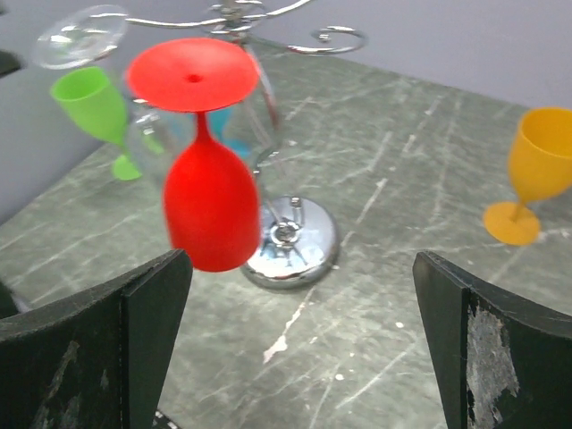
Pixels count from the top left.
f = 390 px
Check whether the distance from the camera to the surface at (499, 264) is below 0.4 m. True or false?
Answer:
false
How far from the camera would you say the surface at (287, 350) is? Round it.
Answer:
The camera is 0.46 m from the surface at (287, 350).
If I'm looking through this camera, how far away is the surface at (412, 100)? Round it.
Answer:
Approximately 0.71 m.
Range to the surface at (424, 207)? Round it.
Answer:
0.56 m, roughly.
